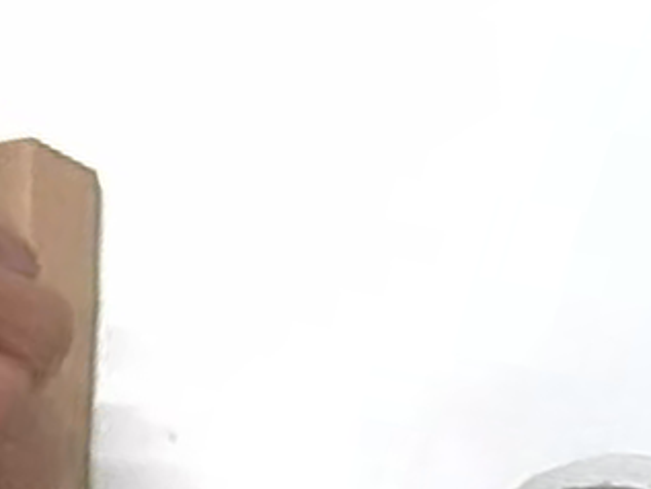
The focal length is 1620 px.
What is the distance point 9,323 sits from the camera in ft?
1.05

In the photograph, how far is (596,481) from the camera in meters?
0.36

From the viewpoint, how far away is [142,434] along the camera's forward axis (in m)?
0.41

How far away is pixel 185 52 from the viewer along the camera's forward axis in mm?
595

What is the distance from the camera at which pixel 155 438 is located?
1.328 feet

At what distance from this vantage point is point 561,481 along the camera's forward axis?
0.36 meters
